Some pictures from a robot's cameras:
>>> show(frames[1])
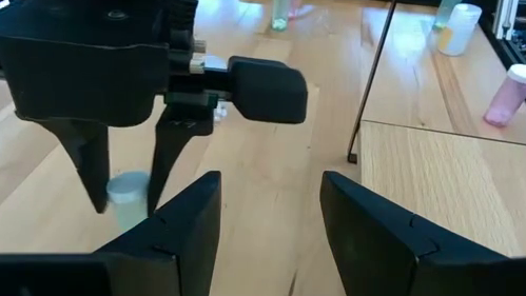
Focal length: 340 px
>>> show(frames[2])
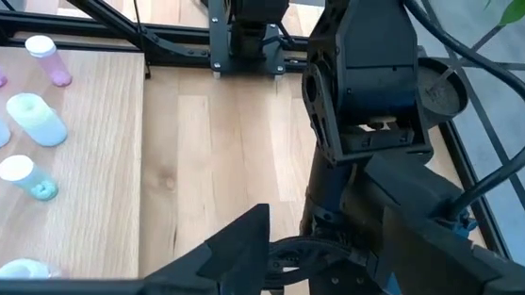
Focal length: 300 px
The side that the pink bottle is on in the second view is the left.
